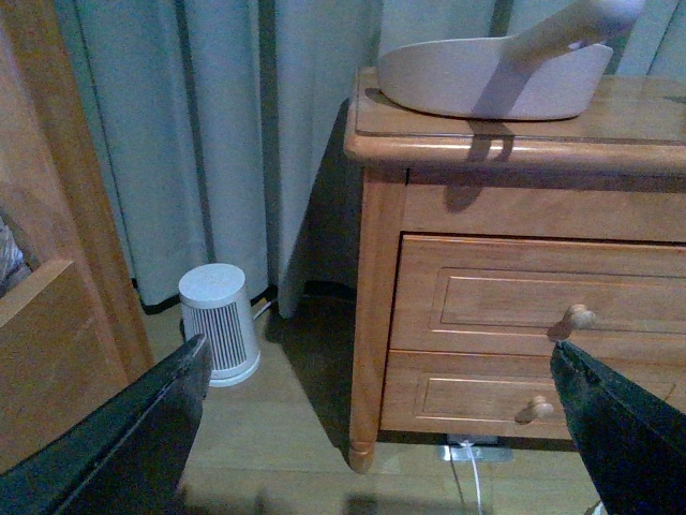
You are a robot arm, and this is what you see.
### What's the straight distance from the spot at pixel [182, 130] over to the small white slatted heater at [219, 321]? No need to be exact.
342 mm.

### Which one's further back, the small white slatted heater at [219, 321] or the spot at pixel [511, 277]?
The small white slatted heater at [219, 321].

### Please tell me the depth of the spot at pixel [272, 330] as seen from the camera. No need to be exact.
904 mm.

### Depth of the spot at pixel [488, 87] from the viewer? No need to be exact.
372 mm.

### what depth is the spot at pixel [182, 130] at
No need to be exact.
752 mm.

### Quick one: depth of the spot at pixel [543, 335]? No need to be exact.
458 mm.

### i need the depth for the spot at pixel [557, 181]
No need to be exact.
368 mm.

